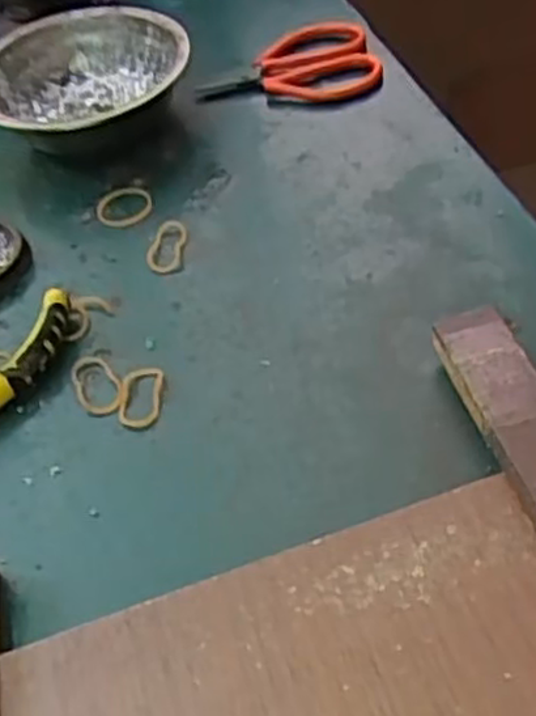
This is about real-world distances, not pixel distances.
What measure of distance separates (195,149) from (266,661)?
33.0 cm

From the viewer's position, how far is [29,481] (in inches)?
14.98

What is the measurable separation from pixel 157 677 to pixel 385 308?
20.7cm

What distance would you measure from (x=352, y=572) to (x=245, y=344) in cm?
14.3

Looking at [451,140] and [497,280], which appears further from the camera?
[451,140]

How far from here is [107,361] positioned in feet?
1.387

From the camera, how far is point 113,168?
20.71 inches

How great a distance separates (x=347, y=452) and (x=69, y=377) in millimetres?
144

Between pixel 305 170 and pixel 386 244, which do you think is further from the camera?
pixel 305 170

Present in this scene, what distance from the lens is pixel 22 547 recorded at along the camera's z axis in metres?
0.355

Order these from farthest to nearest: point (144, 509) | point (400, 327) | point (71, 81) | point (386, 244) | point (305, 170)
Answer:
1. point (71, 81)
2. point (305, 170)
3. point (386, 244)
4. point (400, 327)
5. point (144, 509)

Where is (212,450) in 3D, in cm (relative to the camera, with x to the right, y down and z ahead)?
(-2.4, 4.2, 37.8)

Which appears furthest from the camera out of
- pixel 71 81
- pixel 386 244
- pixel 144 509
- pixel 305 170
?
pixel 71 81

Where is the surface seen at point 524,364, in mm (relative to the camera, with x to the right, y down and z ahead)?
(107, 3, 348)

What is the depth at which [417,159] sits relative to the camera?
0.486 meters

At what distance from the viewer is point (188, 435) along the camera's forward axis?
38.7 centimetres

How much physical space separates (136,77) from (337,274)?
0.205m

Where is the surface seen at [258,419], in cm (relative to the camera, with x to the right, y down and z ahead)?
(-0.4, 2.8, 38.5)

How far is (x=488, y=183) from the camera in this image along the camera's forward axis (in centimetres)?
46.2

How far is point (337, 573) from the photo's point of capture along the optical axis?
0.312 metres

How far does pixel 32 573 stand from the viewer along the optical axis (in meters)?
0.348

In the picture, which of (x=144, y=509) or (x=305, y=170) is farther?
(x=305, y=170)

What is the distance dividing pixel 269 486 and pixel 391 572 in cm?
7.3
